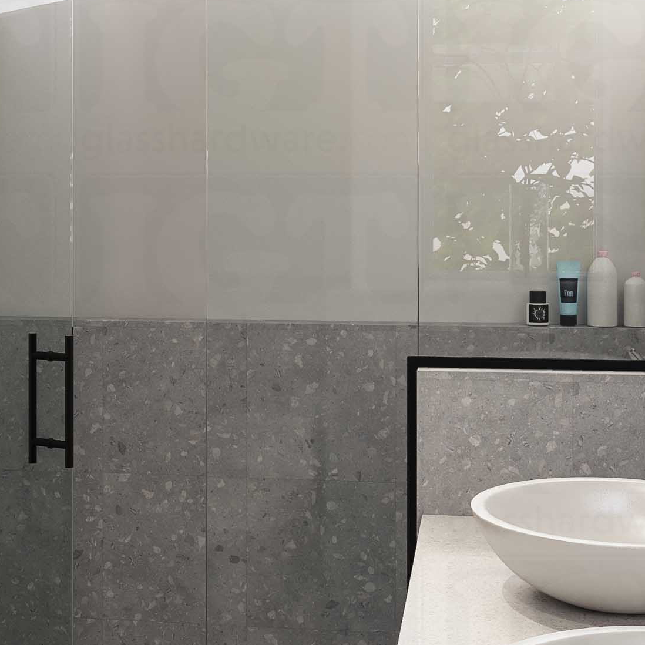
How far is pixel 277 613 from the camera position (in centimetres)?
220

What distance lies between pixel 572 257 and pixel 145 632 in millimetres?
1560

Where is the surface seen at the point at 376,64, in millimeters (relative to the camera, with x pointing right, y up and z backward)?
(106, 504, -2151)

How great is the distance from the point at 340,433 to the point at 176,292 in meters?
0.90

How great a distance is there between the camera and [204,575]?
9.39 ft

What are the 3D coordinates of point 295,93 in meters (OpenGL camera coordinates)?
(-0.05, 0.45, -2.15)

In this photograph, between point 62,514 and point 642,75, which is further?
point 62,514

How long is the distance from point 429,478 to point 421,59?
0.83 meters

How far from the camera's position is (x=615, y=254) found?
214 cm

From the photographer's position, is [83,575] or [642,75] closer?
[642,75]

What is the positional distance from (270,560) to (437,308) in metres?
0.62

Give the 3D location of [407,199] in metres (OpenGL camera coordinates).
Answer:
(0.17, 0.24, -2.16)

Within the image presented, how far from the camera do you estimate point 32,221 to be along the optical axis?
8.63ft

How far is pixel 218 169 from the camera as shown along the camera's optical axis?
216 cm

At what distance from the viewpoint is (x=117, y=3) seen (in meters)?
2.94

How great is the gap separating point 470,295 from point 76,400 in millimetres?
1239

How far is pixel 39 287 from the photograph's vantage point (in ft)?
8.66

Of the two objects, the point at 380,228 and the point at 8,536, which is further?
the point at 8,536

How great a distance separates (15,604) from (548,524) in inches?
54.3

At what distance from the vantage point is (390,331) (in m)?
2.17

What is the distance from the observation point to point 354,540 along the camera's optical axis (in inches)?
86.3
